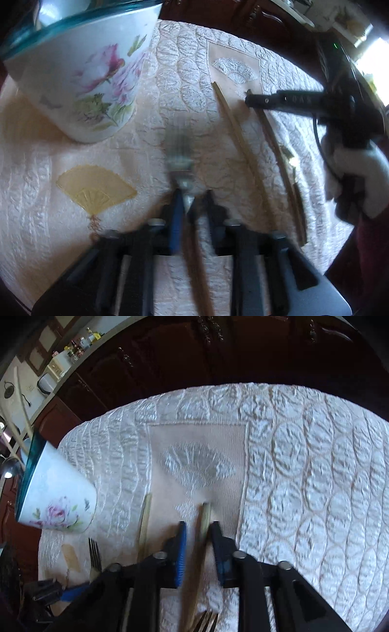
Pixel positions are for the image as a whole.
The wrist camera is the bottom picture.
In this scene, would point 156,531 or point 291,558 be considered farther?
point 156,531

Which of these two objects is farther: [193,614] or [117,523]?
[117,523]

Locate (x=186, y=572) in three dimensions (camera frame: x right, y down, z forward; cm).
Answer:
(-0.8, 6.9, 11.2)

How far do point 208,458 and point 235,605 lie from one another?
127 millimetres

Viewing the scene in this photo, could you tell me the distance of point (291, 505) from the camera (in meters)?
0.099

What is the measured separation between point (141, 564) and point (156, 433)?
0.121 metres

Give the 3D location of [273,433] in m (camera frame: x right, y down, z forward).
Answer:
(0.060, -0.044, 0.101)

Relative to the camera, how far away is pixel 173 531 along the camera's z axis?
128 millimetres

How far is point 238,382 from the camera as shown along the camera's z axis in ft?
1.814

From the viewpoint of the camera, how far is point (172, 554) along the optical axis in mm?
82

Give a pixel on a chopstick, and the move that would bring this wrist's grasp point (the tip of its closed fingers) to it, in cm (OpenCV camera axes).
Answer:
(206, 518), offset (0.7, -1.3, -0.7)

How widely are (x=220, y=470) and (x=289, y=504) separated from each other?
64mm

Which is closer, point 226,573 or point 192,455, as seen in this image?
point 226,573

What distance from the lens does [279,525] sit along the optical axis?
10.0cm

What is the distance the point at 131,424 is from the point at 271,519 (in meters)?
0.173

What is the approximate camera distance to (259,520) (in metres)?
0.107

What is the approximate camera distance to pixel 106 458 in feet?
0.593

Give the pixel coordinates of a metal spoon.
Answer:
(9, 467)

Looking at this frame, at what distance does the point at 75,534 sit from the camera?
170mm
